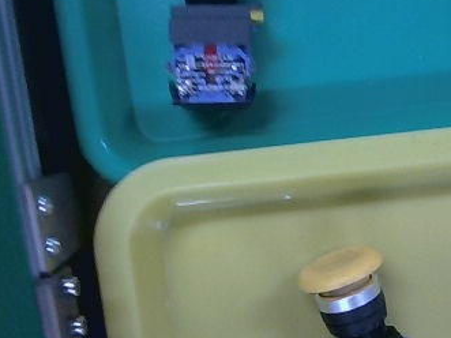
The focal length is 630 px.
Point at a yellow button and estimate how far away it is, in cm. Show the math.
Location: (348, 266)
Edge pixels: (299, 282), (380, 255)
Apparent size = sqrt((380 - 299)^2 + (282 - 255)^2) = 85 px
Real size ≈ 3.8 cm
Depth = focal length * real size / apparent size = 630 * 3.8 / 85 = 28.2 cm
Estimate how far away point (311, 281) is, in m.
0.281
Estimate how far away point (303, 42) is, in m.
0.284
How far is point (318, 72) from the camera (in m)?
0.285
